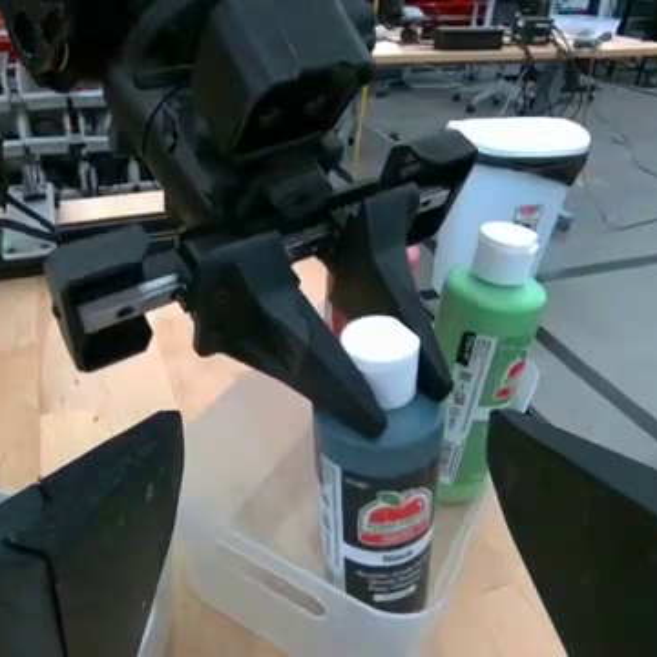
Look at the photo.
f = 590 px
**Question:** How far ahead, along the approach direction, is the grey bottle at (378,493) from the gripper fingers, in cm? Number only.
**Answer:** 8

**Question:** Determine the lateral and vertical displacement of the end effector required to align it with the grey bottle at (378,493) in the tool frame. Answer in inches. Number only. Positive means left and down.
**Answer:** (-1, 3)

